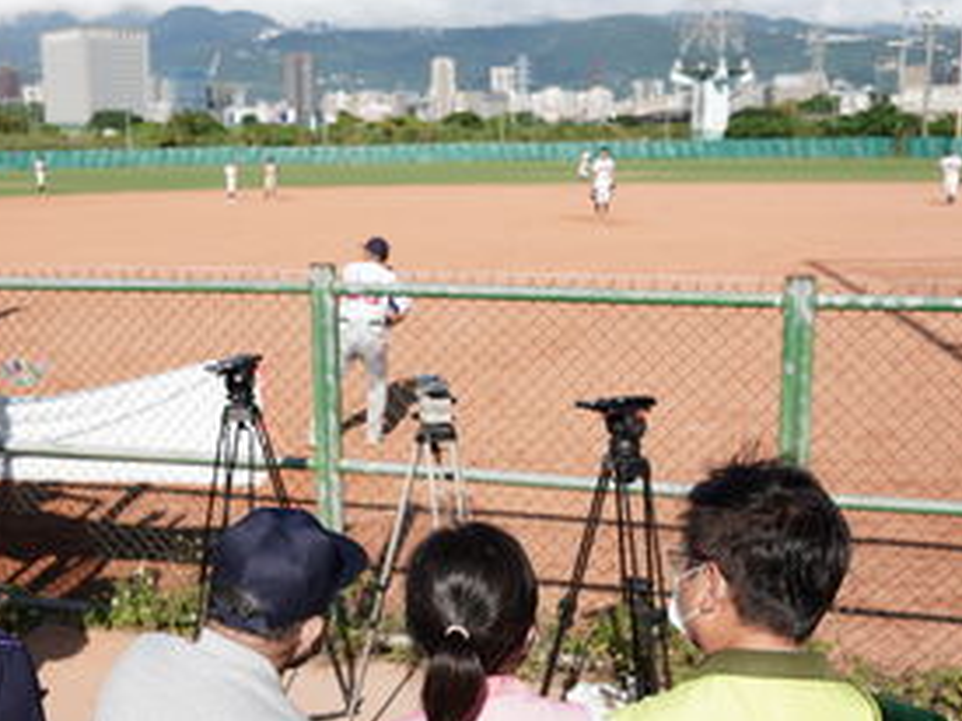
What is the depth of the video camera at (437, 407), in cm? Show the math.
Edges: (430, 374), (430, 440)
True span: about 33.7 cm
Span in the image = 440 - 374 = 66 px
Focal length: about 1290 px
Depth = focal length * true span / span in the image = 1290 * 33.7 / 66 = 658.7 cm
